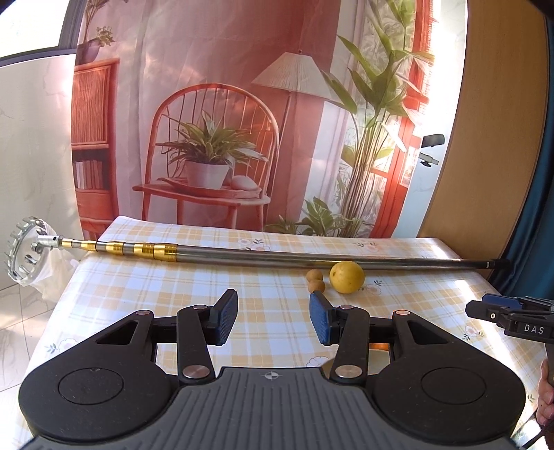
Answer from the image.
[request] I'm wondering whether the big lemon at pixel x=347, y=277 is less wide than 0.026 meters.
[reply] No.
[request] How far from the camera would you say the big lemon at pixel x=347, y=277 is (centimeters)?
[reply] It's 39.7 centimeters away.
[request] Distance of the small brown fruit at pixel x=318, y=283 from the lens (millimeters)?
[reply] 403 millimeters, roughly.
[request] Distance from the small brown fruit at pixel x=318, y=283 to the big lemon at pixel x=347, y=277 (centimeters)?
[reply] Best guess: 4.7 centimeters.
